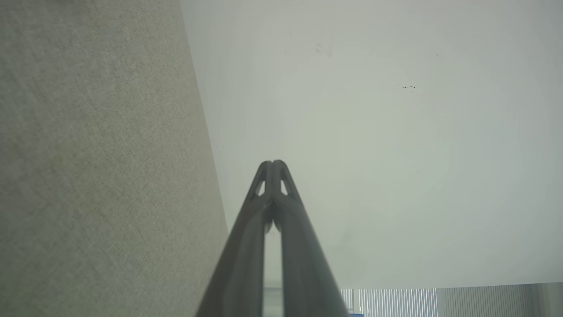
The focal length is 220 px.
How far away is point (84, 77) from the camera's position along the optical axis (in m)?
0.149

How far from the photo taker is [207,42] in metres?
0.520

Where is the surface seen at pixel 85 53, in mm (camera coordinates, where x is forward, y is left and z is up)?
(149, 142, 71)

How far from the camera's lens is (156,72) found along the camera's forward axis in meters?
0.239

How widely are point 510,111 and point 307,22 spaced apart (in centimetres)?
60.9

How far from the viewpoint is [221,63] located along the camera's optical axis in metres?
0.547

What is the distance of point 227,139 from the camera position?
0.675 m

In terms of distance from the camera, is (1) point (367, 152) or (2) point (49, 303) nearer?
(2) point (49, 303)

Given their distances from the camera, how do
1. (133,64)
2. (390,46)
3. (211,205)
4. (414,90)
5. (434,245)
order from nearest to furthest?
(133,64)
(211,205)
(390,46)
(414,90)
(434,245)

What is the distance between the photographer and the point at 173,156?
0.276 m

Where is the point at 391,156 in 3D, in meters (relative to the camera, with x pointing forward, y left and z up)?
(0.657, -0.341, -0.014)

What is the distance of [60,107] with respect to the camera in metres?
0.133

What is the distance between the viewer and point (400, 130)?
2.034ft

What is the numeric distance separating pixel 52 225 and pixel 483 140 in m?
0.894

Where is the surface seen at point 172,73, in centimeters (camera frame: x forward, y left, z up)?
(27.4, 13.9, 10.1)

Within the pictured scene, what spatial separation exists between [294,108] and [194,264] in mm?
448

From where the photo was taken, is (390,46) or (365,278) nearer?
(390,46)

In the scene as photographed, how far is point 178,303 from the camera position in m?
0.289

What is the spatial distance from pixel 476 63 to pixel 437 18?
16.3 cm

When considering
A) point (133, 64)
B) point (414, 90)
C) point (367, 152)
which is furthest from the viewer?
point (367, 152)

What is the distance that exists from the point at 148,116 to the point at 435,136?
713 mm

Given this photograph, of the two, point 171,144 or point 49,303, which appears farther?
point 171,144

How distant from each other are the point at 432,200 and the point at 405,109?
0.363 meters
